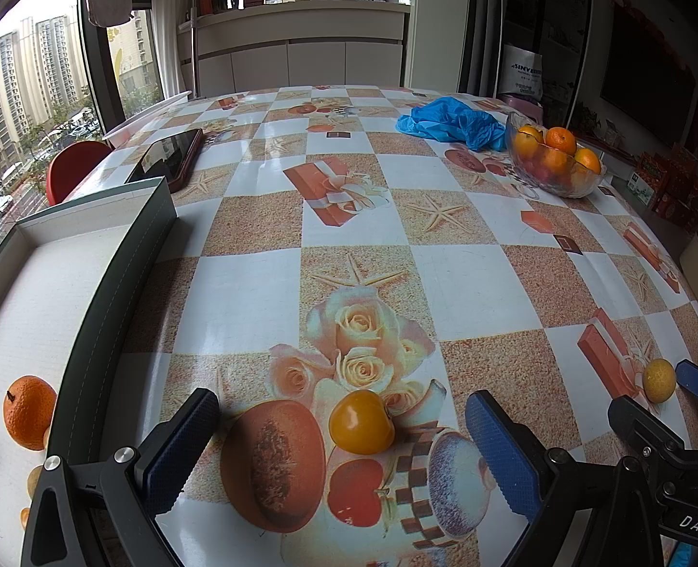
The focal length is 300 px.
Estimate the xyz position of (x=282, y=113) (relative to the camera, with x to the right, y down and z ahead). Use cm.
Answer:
(-9.2, -24.1, 36.4)

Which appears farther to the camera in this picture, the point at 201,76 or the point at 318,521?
the point at 201,76

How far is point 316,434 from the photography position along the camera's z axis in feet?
0.337

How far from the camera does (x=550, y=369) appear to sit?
0.120m

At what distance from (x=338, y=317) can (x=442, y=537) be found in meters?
0.107

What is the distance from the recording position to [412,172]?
0.788 ft

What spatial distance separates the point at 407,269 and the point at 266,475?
0.404ft

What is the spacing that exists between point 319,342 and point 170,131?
42.4 centimetres

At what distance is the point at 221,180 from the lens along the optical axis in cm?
23.0

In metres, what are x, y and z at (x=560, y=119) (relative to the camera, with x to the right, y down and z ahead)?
(1.578, -1.267, 1.560)

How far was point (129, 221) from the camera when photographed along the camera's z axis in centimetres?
18.7

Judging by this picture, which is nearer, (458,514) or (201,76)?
(458,514)

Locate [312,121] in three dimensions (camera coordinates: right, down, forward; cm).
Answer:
(-4.5, -20.4, 33.3)

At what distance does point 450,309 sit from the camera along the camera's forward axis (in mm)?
144

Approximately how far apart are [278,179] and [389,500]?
22.7 centimetres

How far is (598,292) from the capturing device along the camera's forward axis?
15.9cm

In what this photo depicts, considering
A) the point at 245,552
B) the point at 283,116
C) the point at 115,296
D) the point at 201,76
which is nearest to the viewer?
the point at 245,552

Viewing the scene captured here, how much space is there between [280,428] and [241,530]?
4.5 cm

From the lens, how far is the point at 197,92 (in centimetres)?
112.8

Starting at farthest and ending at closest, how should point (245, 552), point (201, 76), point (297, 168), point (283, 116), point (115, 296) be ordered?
point (201, 76) > point (283, 116) > point (297, 168) > point (115, 296) > point (245, 552)

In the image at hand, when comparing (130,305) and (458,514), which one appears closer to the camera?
(458,514)

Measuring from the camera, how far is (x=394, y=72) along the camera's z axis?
4.140 ft

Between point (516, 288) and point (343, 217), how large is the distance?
0.381 ft
